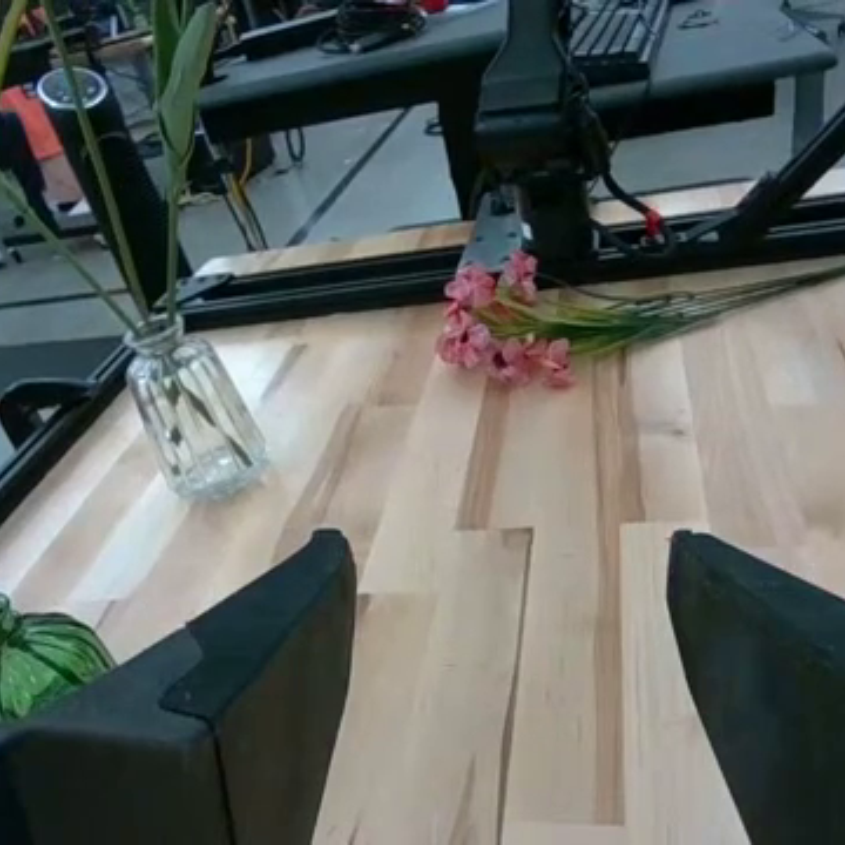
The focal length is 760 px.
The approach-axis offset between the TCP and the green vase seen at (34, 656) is 17.0 centimeters.
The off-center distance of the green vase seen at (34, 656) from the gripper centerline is 18.5 centimeters to the left.
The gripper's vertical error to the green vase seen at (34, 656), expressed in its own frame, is 14.3 centimeters down.
